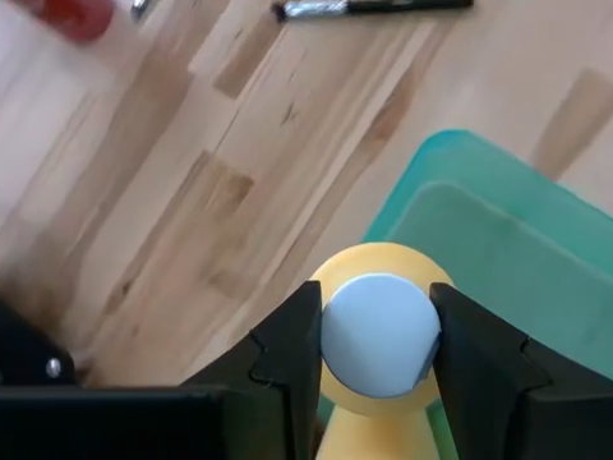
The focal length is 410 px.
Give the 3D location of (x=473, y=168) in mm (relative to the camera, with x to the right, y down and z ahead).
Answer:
(104, -39, 252)

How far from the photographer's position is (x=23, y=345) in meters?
0.272

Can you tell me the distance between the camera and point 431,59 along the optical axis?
0.264 meters

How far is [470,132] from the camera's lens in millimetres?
255

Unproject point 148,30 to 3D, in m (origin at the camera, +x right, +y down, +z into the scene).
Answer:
(-0.113, -0.143, 0.303)

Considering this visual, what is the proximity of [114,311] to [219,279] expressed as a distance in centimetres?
7.7

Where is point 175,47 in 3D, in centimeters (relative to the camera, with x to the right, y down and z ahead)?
(-9.2, -12.9, 29.8)

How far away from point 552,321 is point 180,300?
234 mm

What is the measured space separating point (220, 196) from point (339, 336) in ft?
0.683

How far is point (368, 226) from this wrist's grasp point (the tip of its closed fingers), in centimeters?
15.7

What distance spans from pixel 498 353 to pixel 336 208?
205 mm

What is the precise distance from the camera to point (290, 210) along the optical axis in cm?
27.2

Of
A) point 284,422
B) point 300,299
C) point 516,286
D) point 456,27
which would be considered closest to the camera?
point 284,422

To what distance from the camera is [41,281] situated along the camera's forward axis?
0.301 meters

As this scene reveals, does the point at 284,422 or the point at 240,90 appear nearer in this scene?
the point at 284,422

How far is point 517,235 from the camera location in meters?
0.244

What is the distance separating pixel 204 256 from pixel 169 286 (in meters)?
0.032

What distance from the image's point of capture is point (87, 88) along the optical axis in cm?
30.8

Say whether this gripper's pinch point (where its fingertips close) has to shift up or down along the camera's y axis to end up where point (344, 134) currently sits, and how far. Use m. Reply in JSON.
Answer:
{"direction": "up", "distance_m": 0.082}

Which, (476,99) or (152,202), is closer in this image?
(476,99)

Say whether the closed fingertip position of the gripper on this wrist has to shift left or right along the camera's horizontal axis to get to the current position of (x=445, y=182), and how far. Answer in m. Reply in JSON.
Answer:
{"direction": "right", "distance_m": 0.070}

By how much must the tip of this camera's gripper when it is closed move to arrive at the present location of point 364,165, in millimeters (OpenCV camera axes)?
(20, -62, 157)

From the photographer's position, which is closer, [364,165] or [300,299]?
[300,299]

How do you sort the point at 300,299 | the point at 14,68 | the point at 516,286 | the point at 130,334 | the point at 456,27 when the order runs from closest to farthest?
the point at 300,299 < the point at 516,286 < the point at 456,27 < the point at 130,334 < the point at 14,68

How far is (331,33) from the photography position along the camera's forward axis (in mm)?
278

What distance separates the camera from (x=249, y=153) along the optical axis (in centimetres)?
28.1

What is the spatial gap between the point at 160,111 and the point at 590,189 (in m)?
0.286
